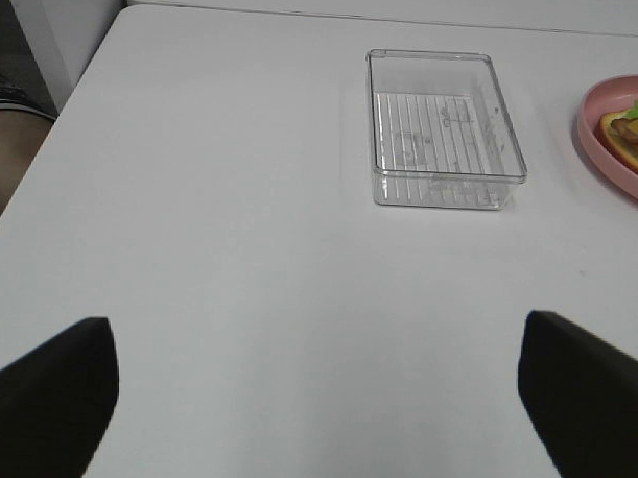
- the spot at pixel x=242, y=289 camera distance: 0.414 m
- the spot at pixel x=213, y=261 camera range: 0.429 m
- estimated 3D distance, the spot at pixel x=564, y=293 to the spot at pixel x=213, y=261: 0.290 m
